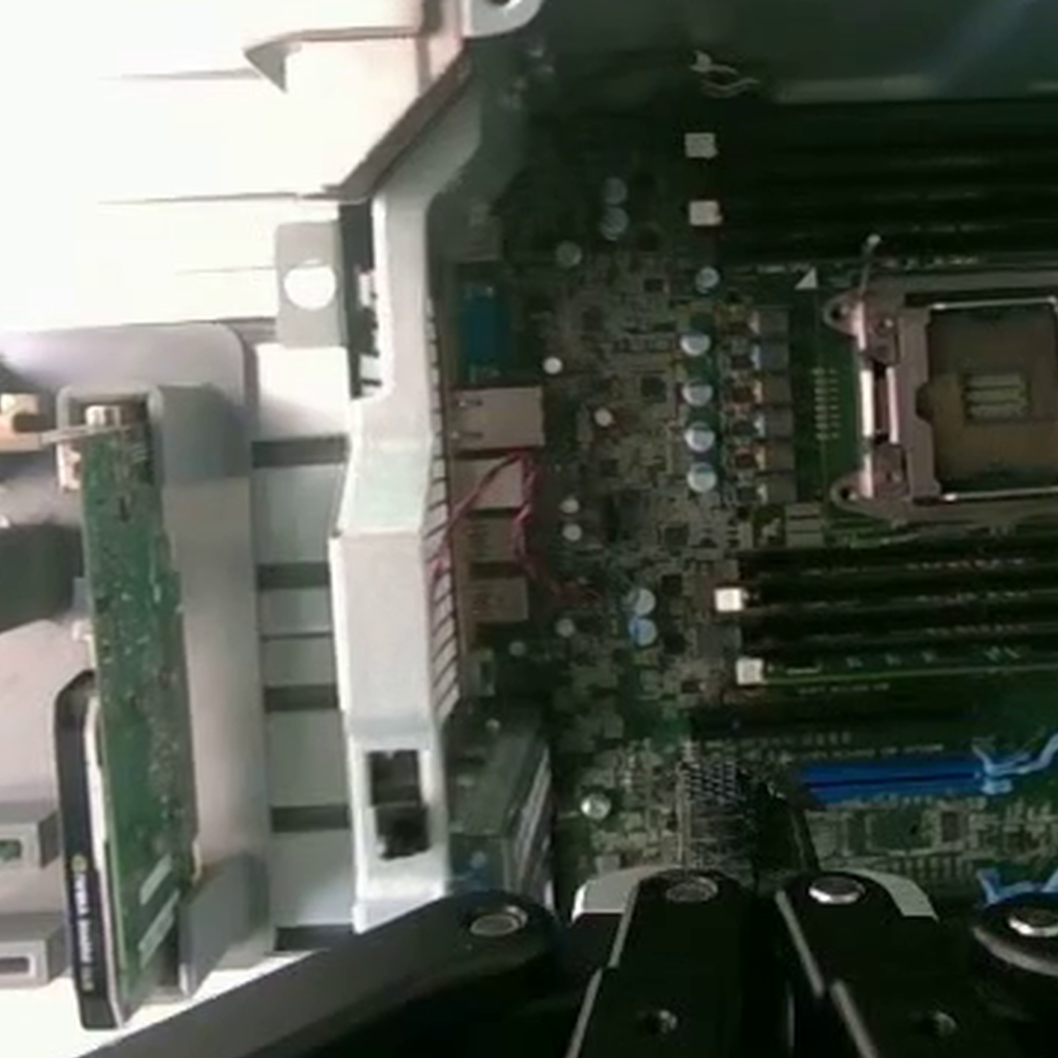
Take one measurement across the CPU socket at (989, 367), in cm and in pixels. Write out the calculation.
Physical span ≈ 7.7 cm
Edge pixels: (985, 275), (997, 523)
Span in pixels = sqrt((997 - 985)^2 + (523 - 275)^2) = 248 px
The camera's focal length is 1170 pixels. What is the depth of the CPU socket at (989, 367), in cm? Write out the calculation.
Distance from the camera = focal length * physical span / span in pixels = 1170 * 7.7 / 248 = 36.3 cm
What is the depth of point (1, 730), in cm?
37.0
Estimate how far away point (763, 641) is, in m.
0.352
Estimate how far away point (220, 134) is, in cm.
37.1
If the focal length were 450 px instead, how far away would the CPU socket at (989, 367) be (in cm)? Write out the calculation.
Distance from the camera = focal length * physical span / span in pixels = 450 * 7.7 / 248 = 14.0 cm
